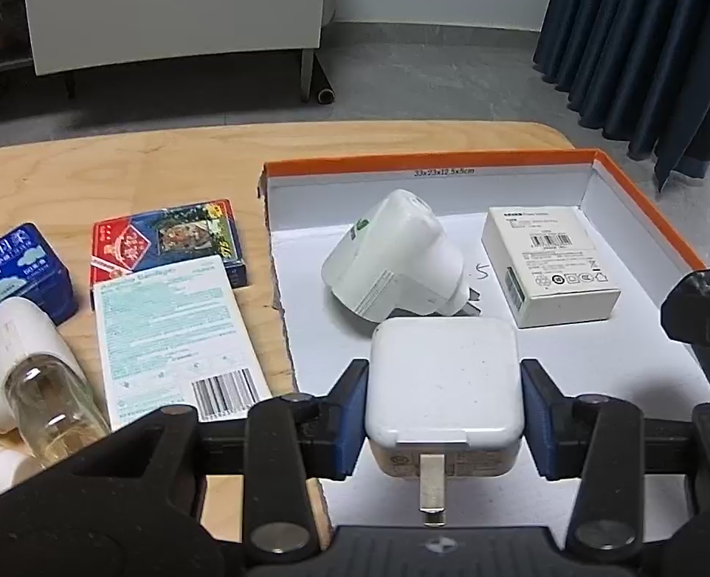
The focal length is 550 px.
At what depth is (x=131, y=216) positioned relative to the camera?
1.041 feet

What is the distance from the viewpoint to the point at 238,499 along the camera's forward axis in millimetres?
222

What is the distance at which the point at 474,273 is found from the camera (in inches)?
12.66

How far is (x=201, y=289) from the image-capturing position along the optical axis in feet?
0.861

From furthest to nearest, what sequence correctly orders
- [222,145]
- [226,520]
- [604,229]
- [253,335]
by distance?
[222,145] → [604,229] → [253,335] → [226,520]

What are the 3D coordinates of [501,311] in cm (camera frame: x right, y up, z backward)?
(8.2, -1.3, -30.2)

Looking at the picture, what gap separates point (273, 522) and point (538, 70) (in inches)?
68.37

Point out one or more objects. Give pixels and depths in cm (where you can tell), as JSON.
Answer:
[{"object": "pale green box", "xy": [175, 334], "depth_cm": 24.2}, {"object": "small white box", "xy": [551, 264], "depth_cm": 29.3}, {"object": "orange-rimmed box lid", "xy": [640, 205], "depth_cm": 31.9}, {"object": "wooden table", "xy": [79, 172], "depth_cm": 37.8}, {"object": "red card box", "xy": [167, 242], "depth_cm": 30.3}, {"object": "glass bottle", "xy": [23, 371]}]

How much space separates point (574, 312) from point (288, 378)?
159 millimetres

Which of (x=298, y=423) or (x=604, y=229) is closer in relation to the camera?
(x=298, y=423)

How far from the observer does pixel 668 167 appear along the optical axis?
3.417 ft

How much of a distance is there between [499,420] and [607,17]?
1.380 metres

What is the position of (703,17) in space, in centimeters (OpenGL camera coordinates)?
(75.0, 59.7, -92.6)

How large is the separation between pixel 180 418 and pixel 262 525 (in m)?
0.039

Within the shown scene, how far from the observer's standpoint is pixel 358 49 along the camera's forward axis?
1511 millimetres

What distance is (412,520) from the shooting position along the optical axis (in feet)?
0.716

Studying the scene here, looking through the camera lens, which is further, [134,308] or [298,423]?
[134,308]

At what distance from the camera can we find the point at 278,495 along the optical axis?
76 mm
